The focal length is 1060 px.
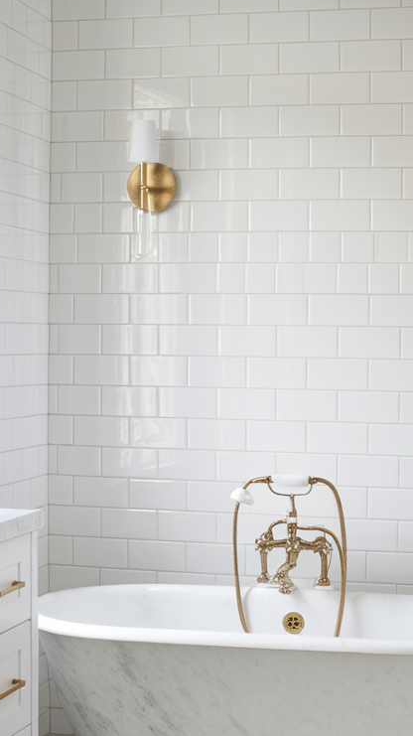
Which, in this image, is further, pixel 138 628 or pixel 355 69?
pixel 355 69

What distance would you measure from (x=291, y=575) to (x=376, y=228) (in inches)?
52.1

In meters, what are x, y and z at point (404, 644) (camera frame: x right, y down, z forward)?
(0.56, 0.78, 3.00)

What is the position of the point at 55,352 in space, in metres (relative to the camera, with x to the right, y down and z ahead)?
(-0.60, -0.06, 4.22)

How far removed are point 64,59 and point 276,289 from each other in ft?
4.09

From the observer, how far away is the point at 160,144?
4145 millimetres

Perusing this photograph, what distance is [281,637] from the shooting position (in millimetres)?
3076

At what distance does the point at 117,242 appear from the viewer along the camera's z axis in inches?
164

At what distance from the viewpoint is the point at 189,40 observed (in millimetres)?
4136

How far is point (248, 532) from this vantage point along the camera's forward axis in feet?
13.3

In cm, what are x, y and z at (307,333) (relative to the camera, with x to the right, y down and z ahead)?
(38, -13, 403)

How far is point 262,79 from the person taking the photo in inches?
160

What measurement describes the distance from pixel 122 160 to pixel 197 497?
1339 mm

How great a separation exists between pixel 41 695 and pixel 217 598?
0.87 meters

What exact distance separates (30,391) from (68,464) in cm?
36

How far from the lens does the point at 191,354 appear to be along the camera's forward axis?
4.12 meters

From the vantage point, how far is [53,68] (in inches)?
167

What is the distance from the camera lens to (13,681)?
2.81 metres

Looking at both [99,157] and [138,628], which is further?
[99,157]

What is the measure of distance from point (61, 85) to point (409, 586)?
7.72ft

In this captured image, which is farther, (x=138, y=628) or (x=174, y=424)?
(x=174, y=424)
